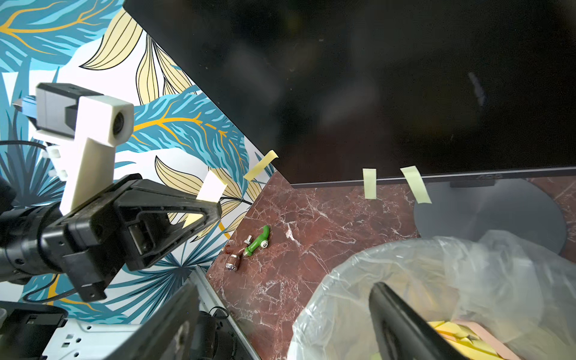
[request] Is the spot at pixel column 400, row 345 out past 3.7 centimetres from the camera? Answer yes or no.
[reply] yes
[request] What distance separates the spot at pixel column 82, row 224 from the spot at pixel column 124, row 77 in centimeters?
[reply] 52.4
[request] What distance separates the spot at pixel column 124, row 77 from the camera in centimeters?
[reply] 50.8
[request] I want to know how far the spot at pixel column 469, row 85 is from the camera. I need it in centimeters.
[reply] 18.1
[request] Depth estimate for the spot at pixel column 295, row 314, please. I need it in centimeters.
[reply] 45.7
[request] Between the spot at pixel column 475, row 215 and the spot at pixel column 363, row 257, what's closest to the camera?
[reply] spot at pixel column 363, row 257
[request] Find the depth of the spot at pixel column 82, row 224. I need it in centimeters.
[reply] 13.8
